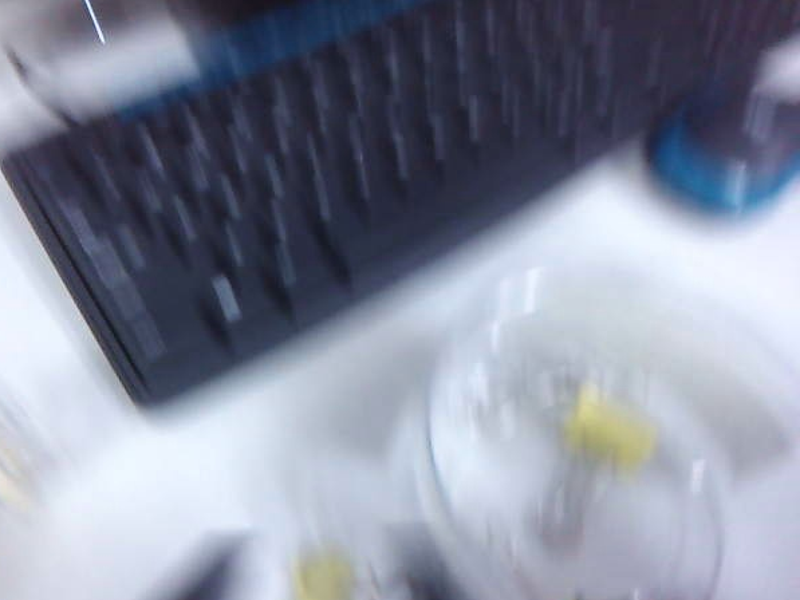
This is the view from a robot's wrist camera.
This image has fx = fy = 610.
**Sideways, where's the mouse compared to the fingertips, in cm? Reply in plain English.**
The sideways correction needed to align the end effector with the mouse is 14.1 cm right.

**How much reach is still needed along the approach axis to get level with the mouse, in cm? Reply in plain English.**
The forward offset of the mouse from the gripper's fingertips along the gripper's pointing direction is 17.4 cm.

